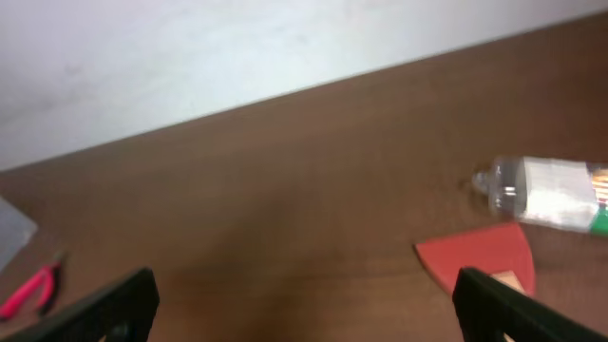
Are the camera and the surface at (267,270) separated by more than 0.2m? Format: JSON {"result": true}
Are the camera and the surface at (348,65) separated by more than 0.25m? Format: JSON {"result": true}
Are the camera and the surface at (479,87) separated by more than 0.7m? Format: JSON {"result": false}
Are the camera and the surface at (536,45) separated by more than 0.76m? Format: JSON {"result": false}
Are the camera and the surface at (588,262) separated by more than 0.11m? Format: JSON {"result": true}
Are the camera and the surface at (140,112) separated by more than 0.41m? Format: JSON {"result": true}
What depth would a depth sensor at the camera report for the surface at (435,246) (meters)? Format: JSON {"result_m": 0.30}
